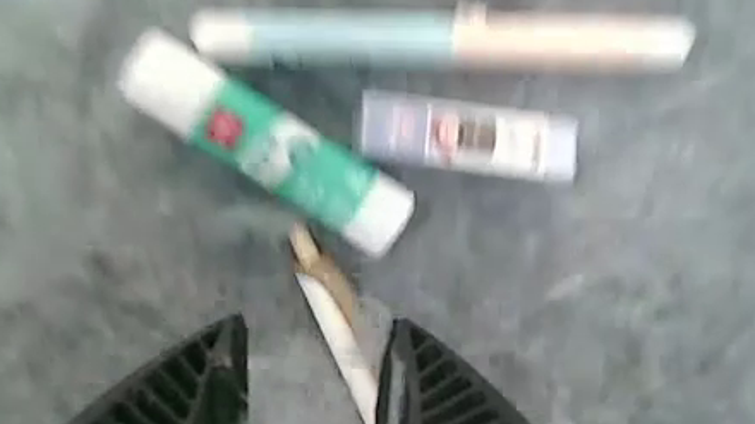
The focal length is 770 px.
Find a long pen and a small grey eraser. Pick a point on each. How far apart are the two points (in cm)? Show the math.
Long pen: at (436, 38), depth ~ 21.5 cm
Small grey eraser: at (467, 136), depth ~ 20.6 cm
Gap in the image plane ~ 2.9 cm
Depth gap = 21.5 - 20.6 = 0.9 cm
Total distance = sqrt(gap in the image plane**2 + depth gap**2) = sqrt(2.9**2 + 0.9**2) = 3.0 cm
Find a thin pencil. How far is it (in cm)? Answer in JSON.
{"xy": [342, 332], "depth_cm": 20.9}
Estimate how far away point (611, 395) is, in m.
0.216
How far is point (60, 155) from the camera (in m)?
0.210
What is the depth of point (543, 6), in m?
0.227
